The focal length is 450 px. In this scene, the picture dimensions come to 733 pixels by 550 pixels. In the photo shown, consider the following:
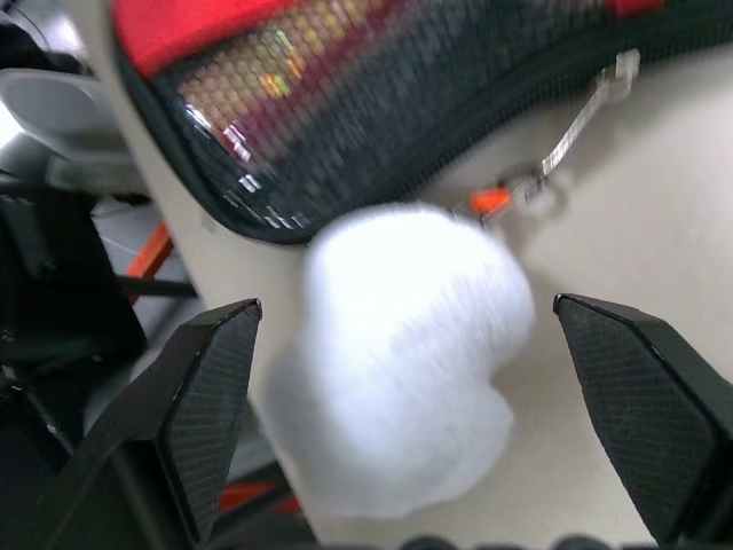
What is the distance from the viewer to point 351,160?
0.424ft

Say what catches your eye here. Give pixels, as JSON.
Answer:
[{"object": "white pompom", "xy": [401, 391]}]

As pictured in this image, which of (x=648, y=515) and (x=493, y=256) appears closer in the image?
(x=648, y=515)

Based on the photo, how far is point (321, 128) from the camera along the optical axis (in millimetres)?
133

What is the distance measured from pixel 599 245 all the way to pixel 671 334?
0.187 feet

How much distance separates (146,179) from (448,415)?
5.56 inches

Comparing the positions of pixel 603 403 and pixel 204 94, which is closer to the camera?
pixel 603 403

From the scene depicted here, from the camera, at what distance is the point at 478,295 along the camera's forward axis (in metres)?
0.099

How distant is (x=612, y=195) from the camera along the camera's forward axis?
0.417ft

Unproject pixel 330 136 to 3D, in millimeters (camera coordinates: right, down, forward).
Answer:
(-9, -40, 132)

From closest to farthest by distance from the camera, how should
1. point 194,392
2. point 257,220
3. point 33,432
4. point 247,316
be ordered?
point 194,392, point 247,316, point 257,220, point 33,432

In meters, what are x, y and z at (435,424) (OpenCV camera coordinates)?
(0.016, 0.032, 0.097)

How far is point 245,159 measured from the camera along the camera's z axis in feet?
0.454

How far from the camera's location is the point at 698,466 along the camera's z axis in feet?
0.203

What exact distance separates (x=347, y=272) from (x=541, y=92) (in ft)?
0.229

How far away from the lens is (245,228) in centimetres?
13.7

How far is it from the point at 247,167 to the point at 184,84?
0.115 ft

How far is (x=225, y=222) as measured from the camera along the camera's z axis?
0.139m
